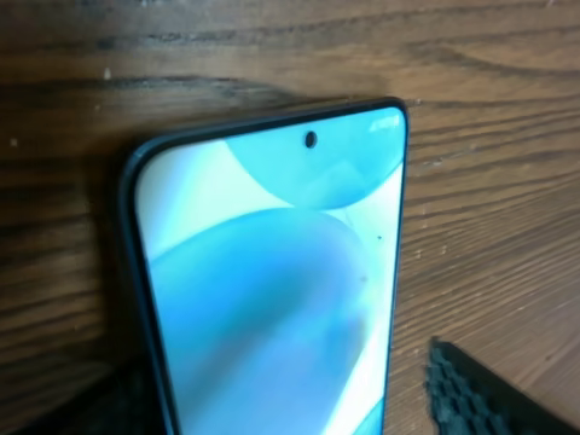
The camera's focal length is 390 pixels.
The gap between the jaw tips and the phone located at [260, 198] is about 0.04 m.
